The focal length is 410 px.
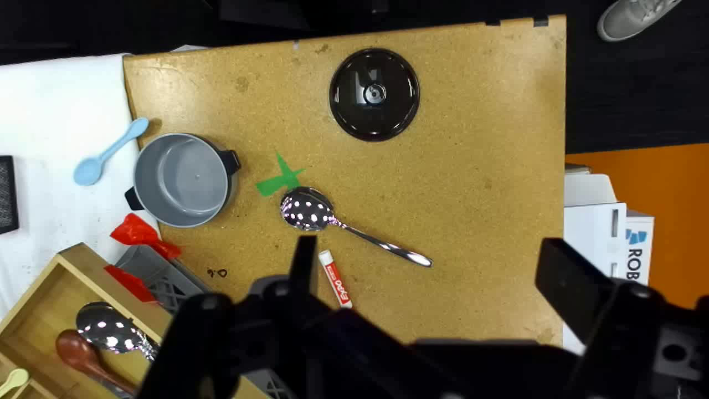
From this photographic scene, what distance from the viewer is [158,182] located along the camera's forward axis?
0.568 metres

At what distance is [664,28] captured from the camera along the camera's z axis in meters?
1.234

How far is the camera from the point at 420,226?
1.936ft

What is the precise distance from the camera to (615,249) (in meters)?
0.847

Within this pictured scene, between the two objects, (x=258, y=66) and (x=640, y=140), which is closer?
(x=258, y=66)

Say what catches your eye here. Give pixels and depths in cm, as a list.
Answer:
- shiny metal spoon (382, 244): 58.0 cm
- marker (335, 279): 59.1 cm

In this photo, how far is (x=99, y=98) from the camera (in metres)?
0.558

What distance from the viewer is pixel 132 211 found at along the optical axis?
0.584 meters

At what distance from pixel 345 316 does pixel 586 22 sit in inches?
57.79

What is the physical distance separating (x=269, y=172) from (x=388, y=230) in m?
0.191

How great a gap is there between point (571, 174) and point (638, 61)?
632 millimetres

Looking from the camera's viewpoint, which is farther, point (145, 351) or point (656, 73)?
point (656, 73)

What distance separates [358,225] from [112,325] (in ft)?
1.103

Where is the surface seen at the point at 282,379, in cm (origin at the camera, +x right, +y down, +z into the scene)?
(-2.0, 4.9, 11.2)

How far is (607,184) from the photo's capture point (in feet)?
2.968

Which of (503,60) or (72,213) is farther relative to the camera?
(72,213)

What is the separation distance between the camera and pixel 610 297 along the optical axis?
115 millimetres

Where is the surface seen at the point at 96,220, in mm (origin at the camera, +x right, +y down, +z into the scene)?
(-374, 28, 590)
